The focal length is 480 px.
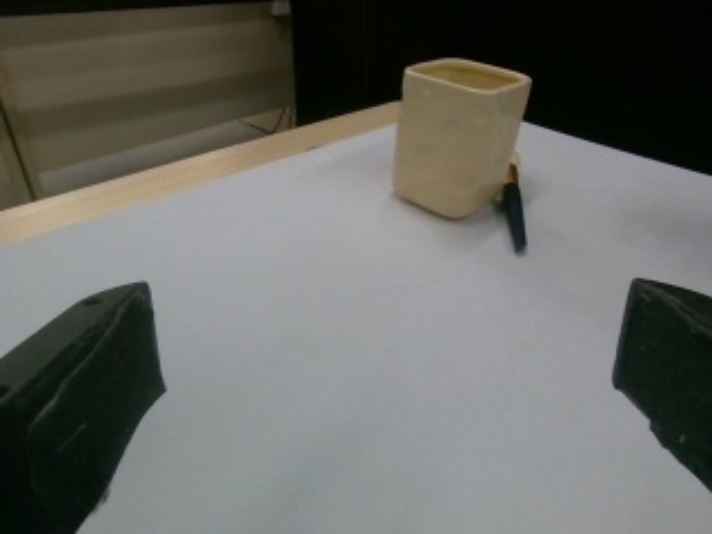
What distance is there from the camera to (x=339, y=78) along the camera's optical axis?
1.431 m

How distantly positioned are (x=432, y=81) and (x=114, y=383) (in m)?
0.335

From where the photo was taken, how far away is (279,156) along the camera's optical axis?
53.6cm

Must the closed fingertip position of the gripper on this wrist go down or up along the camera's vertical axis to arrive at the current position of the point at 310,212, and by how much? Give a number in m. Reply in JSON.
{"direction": "up", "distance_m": 0.053}

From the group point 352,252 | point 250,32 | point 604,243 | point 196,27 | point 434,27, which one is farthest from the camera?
point 250,32

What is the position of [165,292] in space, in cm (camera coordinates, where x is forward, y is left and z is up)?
(30.4, 12.2, -1.6)

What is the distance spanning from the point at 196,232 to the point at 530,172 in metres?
0.339

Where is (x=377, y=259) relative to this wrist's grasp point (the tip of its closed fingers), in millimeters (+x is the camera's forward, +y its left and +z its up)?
(239, -10, 13)

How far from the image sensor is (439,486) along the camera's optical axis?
0.214 m

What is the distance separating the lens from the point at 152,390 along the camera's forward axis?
0.280 feet

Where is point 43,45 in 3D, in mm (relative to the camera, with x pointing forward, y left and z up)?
(1203, 803, 569)

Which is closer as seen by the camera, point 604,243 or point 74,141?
point 604,243

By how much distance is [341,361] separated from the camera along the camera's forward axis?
0.269 metres

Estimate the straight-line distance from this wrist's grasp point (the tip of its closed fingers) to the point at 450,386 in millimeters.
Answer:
163

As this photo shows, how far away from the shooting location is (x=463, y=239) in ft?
1.263

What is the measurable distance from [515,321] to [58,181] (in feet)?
4.834

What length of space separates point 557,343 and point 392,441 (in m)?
0.128

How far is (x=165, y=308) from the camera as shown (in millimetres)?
291

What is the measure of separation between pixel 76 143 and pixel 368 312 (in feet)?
4.595

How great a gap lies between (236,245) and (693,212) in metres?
0.413

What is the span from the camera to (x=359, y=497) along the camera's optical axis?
206 millimetres

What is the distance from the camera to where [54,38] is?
1.215 meters

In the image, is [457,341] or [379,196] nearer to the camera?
[457,341]

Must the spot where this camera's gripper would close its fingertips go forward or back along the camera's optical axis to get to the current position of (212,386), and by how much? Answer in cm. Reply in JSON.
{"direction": "forward", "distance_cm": 13.3}

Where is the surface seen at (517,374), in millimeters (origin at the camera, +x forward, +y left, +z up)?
(272, -90, -60)

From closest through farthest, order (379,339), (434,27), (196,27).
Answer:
(379,339) → (434,27) → (196,27)

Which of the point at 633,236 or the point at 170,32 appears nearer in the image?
the point at 633,236
